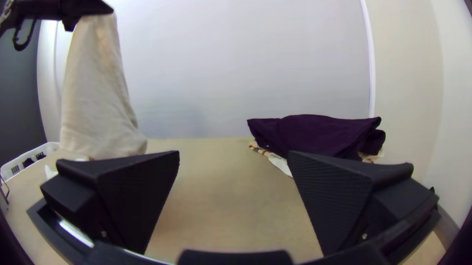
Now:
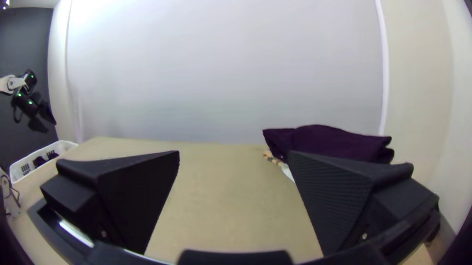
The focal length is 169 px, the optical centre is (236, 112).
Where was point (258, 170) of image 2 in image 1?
[244, 160]
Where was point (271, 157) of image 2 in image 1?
[257, 148]
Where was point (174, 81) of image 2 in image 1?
[161, 77]
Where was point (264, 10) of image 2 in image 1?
[249, 5]
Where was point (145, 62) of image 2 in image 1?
[132, 59]
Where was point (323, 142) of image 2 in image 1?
[309, 128]
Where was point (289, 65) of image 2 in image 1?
[274, 57]
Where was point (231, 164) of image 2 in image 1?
[217, 156]
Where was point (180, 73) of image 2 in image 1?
[167, 69]
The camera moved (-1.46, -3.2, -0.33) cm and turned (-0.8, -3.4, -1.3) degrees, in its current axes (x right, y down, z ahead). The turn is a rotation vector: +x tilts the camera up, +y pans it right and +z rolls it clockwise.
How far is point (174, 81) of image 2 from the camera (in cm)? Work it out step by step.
In image 1: (161, 77)
Lens distortion: too large to triangulate
Estimated depth ≈ 67.1 cm
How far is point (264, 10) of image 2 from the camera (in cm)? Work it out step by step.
In image 1: (249, 5)
Lens distortion: too large to triangulate
Estimated depth ≈ 55.0 cm
